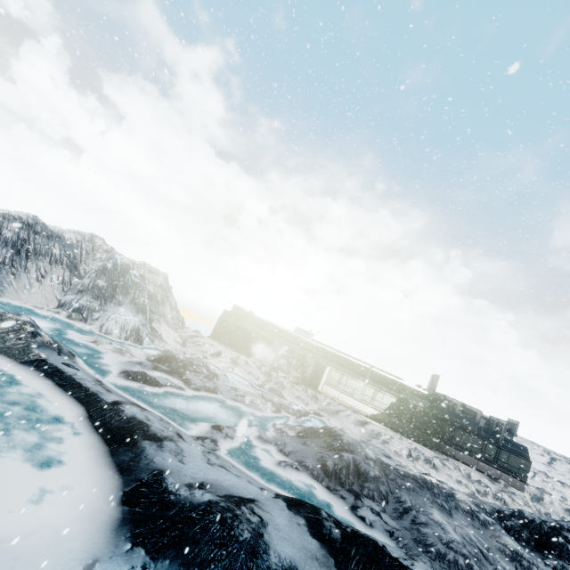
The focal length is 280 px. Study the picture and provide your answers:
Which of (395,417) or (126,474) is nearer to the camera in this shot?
(126,474)

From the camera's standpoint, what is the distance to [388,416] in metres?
27.3

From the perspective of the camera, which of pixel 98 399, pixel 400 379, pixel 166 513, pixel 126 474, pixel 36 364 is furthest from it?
pixel 400 379

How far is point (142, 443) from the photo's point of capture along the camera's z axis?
8.32m

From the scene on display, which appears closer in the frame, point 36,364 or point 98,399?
point 98,399

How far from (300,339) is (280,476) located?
75.4 ft

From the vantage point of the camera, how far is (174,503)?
21.0 ft

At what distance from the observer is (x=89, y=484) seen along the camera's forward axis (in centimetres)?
650

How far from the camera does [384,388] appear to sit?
93.6 ft

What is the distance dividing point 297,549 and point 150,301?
85.9 feet

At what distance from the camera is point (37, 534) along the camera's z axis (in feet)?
16.4

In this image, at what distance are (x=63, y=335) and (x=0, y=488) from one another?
38.7 ft

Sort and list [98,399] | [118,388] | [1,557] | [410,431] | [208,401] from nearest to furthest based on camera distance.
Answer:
[1,557]
[98,399]
[118,388]
[208,401]
[410,431]

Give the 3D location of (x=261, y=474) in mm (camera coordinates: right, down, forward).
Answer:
(-883, 7082, 10664)

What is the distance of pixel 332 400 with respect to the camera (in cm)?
2881

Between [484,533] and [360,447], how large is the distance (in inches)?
230

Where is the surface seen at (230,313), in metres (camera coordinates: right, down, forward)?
(-6.75, 3.57, 35.12)

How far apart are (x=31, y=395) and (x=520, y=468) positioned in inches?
1327

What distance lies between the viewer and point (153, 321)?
26.2 m

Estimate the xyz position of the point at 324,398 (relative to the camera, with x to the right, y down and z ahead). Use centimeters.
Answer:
(395, 1132, 2842)

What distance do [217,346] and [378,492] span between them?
2165 cm

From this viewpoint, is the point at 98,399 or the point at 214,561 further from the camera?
the point at 98,399

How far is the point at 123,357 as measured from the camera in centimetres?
1580
